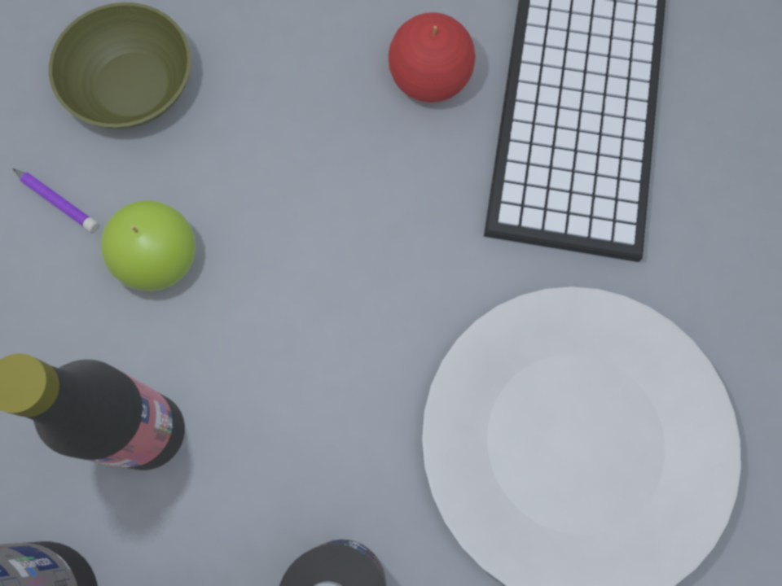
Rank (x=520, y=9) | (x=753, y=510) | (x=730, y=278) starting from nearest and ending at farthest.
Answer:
(x=753, y=510), (x=730, y=278), (x=520, y=9)

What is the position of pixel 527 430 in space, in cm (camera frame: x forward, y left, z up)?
(62.0, -10.6, -10.7)

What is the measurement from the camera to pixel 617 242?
652mm

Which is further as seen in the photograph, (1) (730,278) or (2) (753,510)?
(1) (730,278)

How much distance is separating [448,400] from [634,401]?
0.484 ft

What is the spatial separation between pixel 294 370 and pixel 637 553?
0.962 feet

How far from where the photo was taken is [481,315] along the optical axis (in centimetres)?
64.9

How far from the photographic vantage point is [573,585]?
57.8 cm

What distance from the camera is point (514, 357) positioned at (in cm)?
63.2

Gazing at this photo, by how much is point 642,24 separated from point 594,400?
1.105ft

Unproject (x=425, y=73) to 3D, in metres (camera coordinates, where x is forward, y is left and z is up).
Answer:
(0.645, -0.028, 0.177)

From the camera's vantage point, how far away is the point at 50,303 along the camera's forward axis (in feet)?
2.122

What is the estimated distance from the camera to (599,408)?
626mm

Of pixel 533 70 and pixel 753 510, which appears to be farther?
pixel 533 70

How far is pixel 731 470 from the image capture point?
59.8 cm

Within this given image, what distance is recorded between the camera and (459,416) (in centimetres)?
61.5

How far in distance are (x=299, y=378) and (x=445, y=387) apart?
0.381ft
